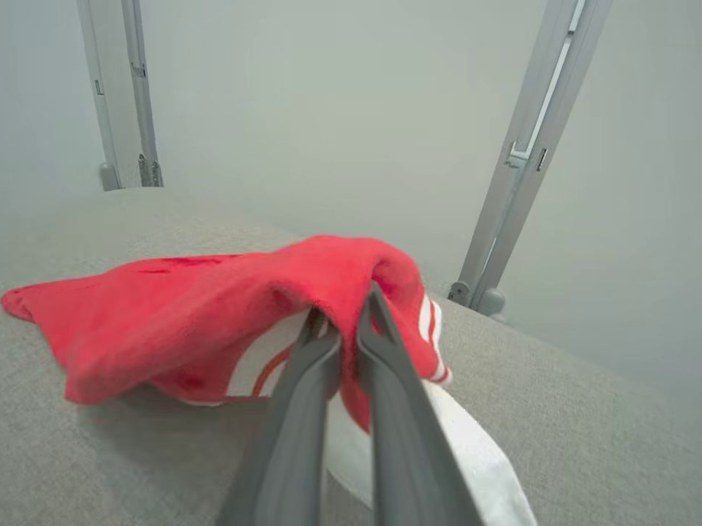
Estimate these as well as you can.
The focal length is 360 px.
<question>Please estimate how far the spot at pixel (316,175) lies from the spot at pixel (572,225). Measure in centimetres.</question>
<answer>46.6 cm</answer>
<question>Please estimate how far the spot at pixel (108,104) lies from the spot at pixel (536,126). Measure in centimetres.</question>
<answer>96.5 cm</answer>
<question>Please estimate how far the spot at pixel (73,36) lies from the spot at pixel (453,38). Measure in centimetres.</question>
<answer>82.8 cm</answer>
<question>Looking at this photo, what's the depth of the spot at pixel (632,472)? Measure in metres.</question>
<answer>0.230 m</answer>
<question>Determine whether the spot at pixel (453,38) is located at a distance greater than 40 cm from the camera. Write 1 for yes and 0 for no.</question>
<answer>1</answer>
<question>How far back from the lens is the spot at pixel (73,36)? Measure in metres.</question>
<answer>0.755 m</answer>
